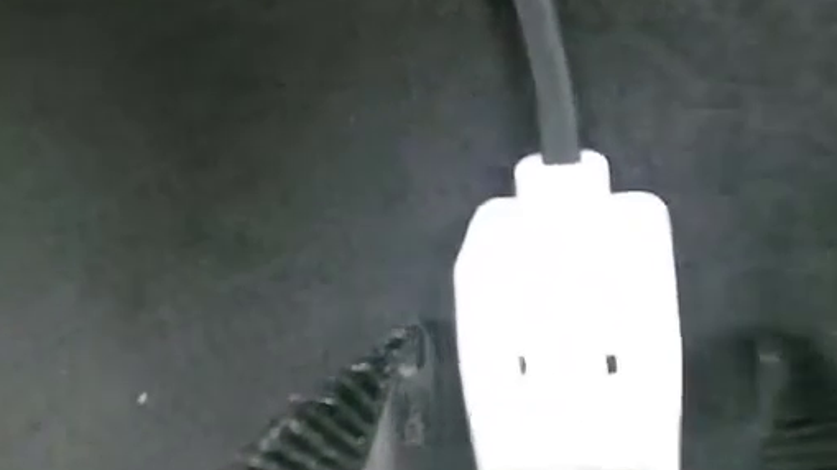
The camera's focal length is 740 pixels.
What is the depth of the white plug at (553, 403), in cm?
10.0
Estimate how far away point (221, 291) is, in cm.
12.3
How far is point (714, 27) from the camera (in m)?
0.10
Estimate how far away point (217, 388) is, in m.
0.13
